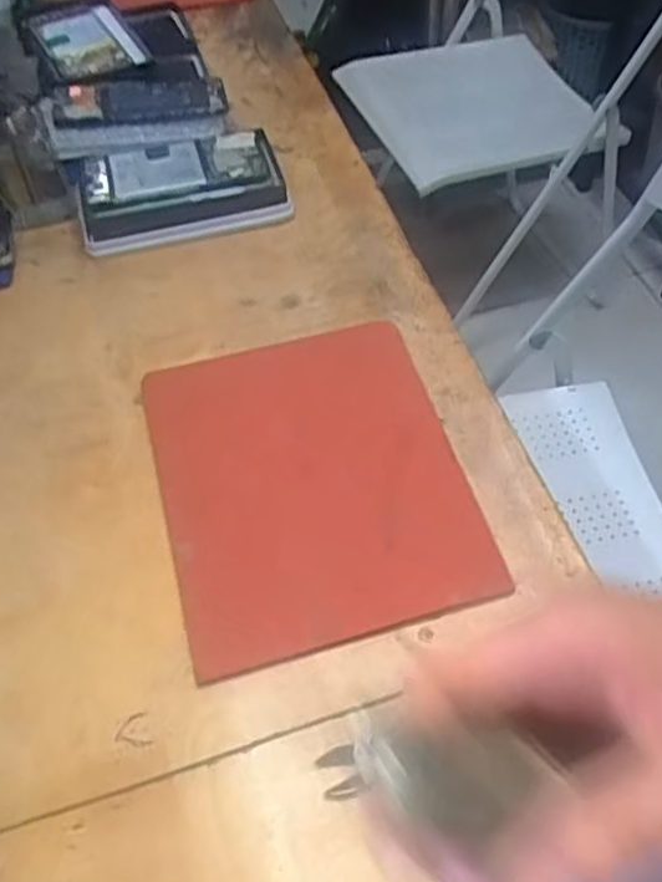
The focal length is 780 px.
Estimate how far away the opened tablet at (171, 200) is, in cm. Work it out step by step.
Endpoints: (77, 211), (282, 172)
Physical size ≈ 18.8 cm
Size in the image = √((282 − 77)² + (211 − 172)²) = 209 px
Distance = focal length × physical size ÷ size in the image = 780 × 18.8 ÷ 209 = 70.2 cm
